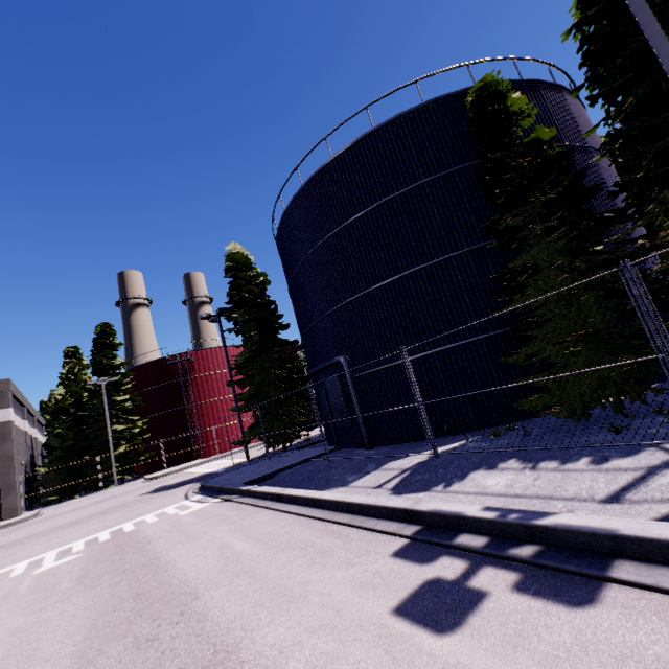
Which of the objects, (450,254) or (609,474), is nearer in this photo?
(609,474)

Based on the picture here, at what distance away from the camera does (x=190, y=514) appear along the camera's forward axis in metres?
11.0

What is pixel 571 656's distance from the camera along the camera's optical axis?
2.52m

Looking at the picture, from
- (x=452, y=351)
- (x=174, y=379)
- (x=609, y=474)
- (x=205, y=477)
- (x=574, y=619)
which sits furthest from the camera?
(x=174, y=379)

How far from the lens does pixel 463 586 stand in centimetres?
366

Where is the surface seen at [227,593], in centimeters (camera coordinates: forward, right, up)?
(500, -160, -386)

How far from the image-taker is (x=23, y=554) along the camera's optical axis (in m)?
12.1

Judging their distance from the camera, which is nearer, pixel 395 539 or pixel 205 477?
pixel 395 539

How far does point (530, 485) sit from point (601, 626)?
148 inches

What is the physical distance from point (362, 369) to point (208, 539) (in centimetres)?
800

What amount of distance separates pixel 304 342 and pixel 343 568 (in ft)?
45.8

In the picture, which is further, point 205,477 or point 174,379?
point 174,379

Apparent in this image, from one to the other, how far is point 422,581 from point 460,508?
137 cm

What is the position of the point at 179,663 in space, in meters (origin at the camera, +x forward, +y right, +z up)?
(3.70, -1.72, -3.63)

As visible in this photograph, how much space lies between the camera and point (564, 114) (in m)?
13.4

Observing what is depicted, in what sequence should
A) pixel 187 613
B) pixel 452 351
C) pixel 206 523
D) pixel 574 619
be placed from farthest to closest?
1. pixel 452 351
2. pixel 206 523
3. pixel 187 613
4. pixel 574 619

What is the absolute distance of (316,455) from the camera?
586 inches

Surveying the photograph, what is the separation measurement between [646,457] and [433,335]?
7.04 metres

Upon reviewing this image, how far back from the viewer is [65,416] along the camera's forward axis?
109 feet

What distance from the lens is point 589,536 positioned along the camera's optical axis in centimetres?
359

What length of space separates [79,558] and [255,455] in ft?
54.5

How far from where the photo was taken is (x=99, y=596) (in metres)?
6.23

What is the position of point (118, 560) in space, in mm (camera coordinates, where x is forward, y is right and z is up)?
(8133, -5248, -5502)
